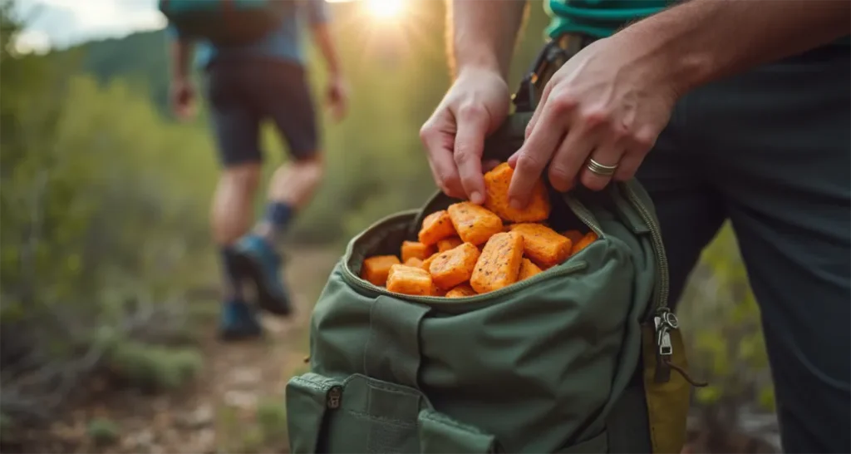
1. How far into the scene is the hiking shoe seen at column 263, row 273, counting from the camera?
From where the picture was taken, the hiking shoe seen at column 263, row 273 is about 251.7 centimeters away.
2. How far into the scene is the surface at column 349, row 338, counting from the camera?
From where the picture was taken, the surface at column 349, row 338 is about 103.3 centimeters away.
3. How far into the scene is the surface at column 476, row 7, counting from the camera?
From where the picture was taken, the surface at column 476, row 7 is about 123.8 centimeters away.
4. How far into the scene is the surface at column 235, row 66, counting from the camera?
From where the picture was taken, the surface at column 235, row 66 is about 256.9 centimeters away.
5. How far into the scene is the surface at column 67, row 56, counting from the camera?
From where the picture was taken, the surface at column 67, row 56 is about 225.2 centimeters away.
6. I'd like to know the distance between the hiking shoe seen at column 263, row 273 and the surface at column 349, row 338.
The distance separating the hiking shoe seen at column 263, row 273 and the surface at column 349, row 338 is roughly 151.7 centimeters.
